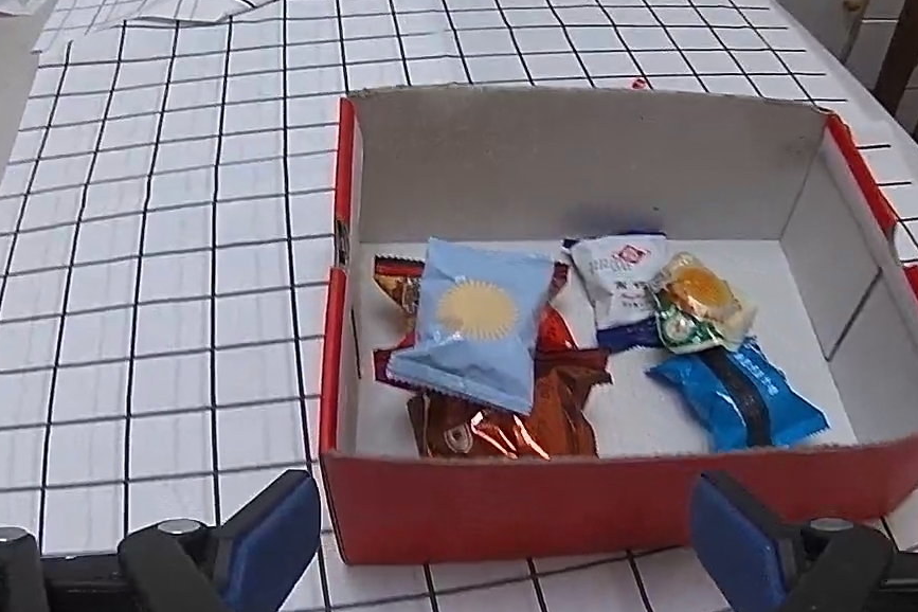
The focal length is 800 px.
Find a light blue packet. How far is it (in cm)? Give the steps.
Pixel: (482, 299)
Edges: (417, 316), (536, 335)
Size in the image = √((536 − 417)² + (335 − 316)²) = 121 px
True size ≈ 5.3 cm
Distance from the camera = focal length × true size / size in the image = 800 × 5.3 / 121 = 35.0 cm
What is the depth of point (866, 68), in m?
1.096
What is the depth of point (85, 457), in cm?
36.6
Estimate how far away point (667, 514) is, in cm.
32.5
